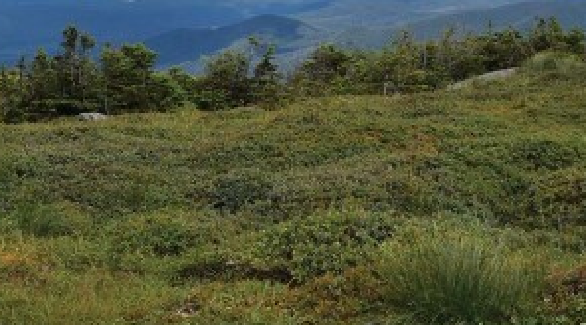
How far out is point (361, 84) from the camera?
138ft

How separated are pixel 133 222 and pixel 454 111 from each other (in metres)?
11.9

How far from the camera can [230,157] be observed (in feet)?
57.0

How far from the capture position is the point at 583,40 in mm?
43589

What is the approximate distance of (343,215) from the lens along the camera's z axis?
429 inches

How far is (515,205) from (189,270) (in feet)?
18.7

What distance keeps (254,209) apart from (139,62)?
1068 inches

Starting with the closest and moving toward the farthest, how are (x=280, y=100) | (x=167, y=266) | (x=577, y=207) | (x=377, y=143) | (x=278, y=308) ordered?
1. (x=278, y=308)
2. (x=167, y=266)
3. (x=577, y=207)
4. (x=377, y=143)
5. (x=280, y=100)

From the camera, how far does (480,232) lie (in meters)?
9.84

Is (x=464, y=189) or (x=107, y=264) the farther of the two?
(x=464, y=189)

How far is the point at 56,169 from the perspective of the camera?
15.5 metres

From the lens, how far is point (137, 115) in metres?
27.2

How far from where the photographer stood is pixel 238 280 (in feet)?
31.3

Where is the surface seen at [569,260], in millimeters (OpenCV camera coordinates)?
(2993, 1066, 9507)

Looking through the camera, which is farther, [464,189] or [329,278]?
[464,189]

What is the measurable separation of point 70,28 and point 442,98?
1900 cm

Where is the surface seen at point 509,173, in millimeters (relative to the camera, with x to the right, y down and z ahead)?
(3717, 183, 14929)

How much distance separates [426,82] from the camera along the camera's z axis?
40824mm

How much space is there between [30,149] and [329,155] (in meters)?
6.40

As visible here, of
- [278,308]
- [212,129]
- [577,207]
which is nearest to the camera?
[278,308]

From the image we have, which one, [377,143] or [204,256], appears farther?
[377,143]

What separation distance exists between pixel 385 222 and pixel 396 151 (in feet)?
21.7

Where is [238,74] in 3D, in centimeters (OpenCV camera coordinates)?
(-292, -466, 4423)
